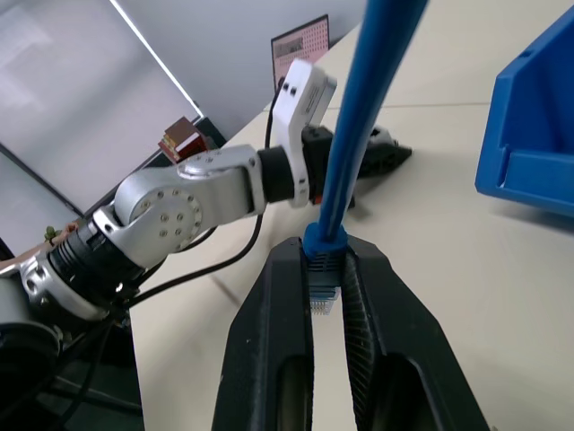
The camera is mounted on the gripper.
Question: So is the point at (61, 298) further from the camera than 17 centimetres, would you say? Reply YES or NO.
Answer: YES

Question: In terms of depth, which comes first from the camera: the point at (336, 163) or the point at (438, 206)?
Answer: The point at (336, 163)

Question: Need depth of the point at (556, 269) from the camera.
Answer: About 17.4 centimetres

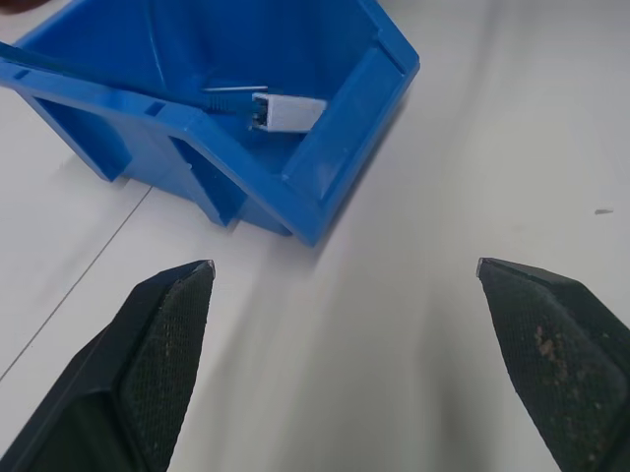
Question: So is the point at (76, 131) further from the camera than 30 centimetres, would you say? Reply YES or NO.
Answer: NO

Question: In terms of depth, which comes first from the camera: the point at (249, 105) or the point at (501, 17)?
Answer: The point at (249, 105)

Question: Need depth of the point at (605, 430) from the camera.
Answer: About 5.9 centimetres

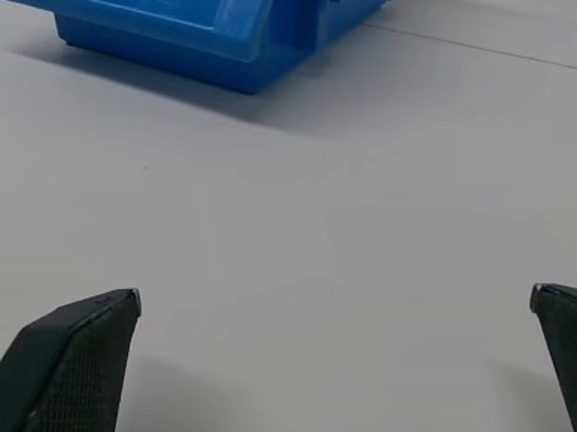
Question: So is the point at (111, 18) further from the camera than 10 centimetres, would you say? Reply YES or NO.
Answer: YES

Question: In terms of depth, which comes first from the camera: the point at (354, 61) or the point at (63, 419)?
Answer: The point at (63, 419)

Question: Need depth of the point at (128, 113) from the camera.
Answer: About 21.5 centimetres

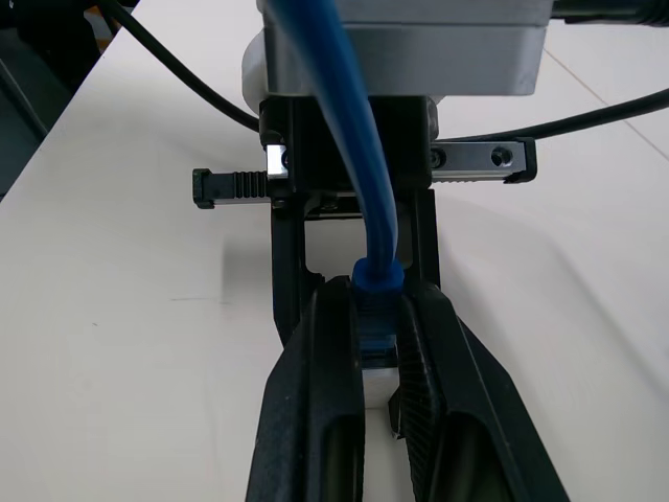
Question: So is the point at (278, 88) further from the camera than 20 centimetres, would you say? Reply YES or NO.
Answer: NO

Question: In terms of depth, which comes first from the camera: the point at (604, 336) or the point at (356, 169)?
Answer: The point at (356, 169)

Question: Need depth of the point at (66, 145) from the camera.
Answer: About 21.4 centimetres

